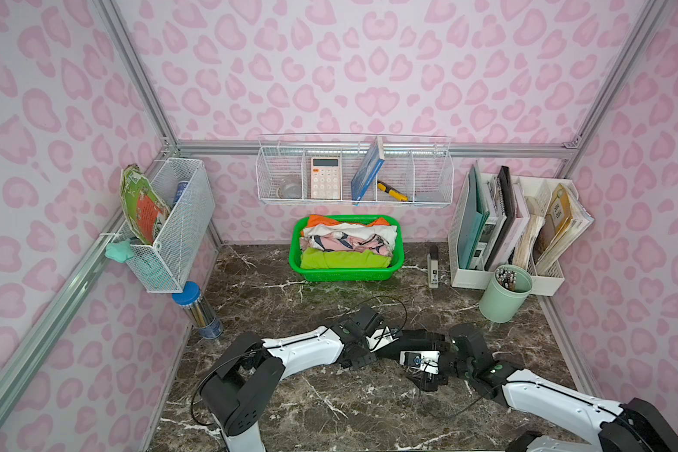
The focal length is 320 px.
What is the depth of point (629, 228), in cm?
83.3
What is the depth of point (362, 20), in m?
0.76
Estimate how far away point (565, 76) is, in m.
0.84
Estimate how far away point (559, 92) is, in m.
0.87
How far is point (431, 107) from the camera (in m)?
0.91
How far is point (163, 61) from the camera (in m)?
0.80
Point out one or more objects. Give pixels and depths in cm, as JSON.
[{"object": "bundle of pencils in cup", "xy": [506, 277], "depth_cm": 90.3}, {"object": "green red snack packet", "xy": [146, 211], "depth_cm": 77.7}, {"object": "yellow utility knife", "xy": [382, 186], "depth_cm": 99.9}, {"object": "blue book on shelf", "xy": [363, 180], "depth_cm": 91.8}, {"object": "white mesh side basket", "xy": [164, 265], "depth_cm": 74.5}, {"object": "white orange calculator", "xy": [325, 171], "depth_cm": 96.4}]
